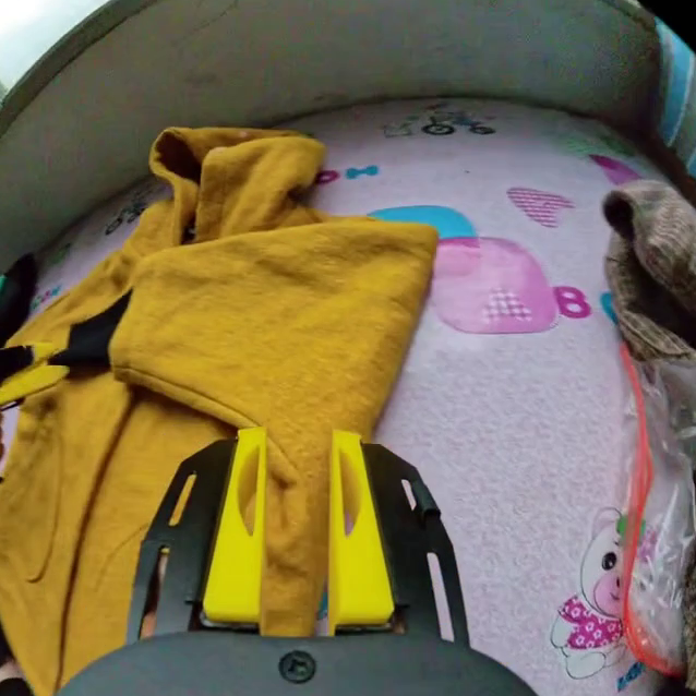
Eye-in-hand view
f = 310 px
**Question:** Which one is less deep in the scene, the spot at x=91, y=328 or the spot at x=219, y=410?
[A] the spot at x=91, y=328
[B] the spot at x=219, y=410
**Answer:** [B]

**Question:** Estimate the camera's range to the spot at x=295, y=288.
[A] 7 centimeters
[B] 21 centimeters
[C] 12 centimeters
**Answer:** [B]

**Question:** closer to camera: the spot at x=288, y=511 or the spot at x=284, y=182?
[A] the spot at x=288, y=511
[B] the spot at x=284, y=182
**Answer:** [A]

